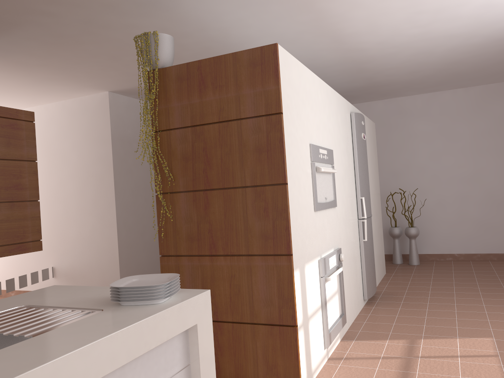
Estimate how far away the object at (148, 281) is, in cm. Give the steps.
Edge pixels: (111, 283), (179, 278)
Real size ≈ 24.5 cm
Apparent size = sqrt((179 - 111)^2 + (283 - 278)^2) = 68 px
Focal length ≈ 440 px
Depth = focal length * real size / apparent size = 440 * 24.5 / 68 = 158.5 cm
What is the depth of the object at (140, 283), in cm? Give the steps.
Edge pixels: (110, 285), (179, 280)
Real size ≈ 24.9 cm
Apparent size = sqrt((179 - 110)^2 + (285 - 280)^2) = 69 px
Depth = focal length * real size / apparent size = 440 * 24.9 / 69 = 158.8 cm
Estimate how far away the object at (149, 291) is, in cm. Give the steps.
Edge pixels: (110, 297), (180, 288)
Real size ≈ 25.2 cm
Apparent size = sqrt((180 - 110)^2 + (297 - 288)^2) = 71 px
Depth = focal length * real size / apparent size = 440 * 25.2 / 71 = 156.2 cm
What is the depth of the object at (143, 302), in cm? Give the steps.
Edge pixels: (117, 302), (176, 292)
Real size ≈ 21.5 cm
Apparent size = sqrt((176 - 117)^2 + (302 - 292)^2) = 60 px
Depth = focal length * real size / apparent size = 440 * 21.5 / 60 = 157.7 cm
